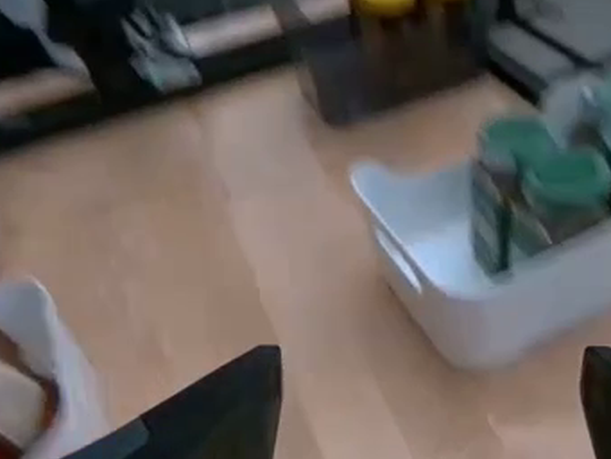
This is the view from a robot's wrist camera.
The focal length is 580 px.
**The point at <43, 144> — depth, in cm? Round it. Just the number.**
67

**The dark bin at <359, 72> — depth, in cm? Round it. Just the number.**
54

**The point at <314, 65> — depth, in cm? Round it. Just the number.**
53

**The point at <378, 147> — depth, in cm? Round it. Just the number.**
54

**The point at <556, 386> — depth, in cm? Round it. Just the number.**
32

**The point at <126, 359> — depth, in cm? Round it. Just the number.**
41

